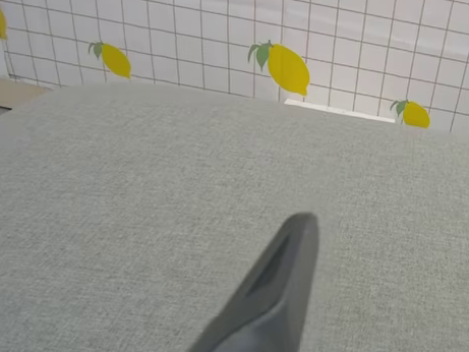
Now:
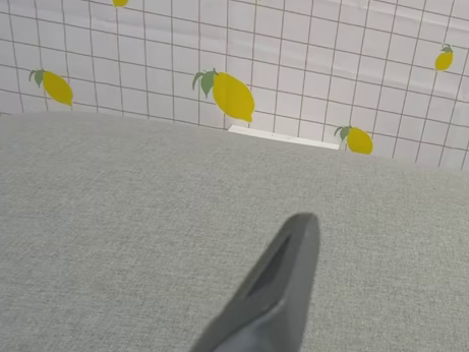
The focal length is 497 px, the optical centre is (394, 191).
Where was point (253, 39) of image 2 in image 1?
[309, 9]
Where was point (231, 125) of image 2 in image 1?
[286, 99]
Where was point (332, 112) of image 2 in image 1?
[388, 85]
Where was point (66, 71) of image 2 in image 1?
[124, 44]
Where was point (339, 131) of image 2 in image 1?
[395, 106]
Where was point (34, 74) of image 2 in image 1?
[93, 47]
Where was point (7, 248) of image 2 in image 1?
[74, 229]
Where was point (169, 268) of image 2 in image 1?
[244, 253]
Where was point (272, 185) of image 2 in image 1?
[345, 163]
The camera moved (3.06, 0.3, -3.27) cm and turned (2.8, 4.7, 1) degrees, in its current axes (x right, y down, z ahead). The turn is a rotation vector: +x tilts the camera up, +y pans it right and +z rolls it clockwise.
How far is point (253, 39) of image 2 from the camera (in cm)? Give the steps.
In image 1: (309, 9)
Lens distortion: small
With the camera's turn undone = (309, 9) rotated by (-2.8, -4.7, -1) degrees = (265, 35)
Parallax in x = 265 - 253 = 12 px
Pixels from centre = 265 - 394 = -129 px
Depth = (focal length · move right - pixels from centre · move ahead) / parallax = (497 · 3.06 - (-129) · (-3.27)) / 12 = (1520.82 - 421.83) / 12 = 1098.99 / 12 = 91.6 cm
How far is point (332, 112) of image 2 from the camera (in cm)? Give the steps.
In image 1: (388, 85)
Lens distortion: small
With the camera's turn undone = (388, 85) rotated by (-2.8, -4.7, -1) degrees = (346, 110)
Parallax in x = 346 - 332 = 14 px
Pixels from centre = 346 - 394 = -48 px
Depth = (focal length · move right - pixels from centre · move ahead) / parallax = (497 · 3.06 - (-48) · (-3.27)) / 14 = (1520.82 - 156.96) / 14 = 1363.86 / 14 = 97.4 cm
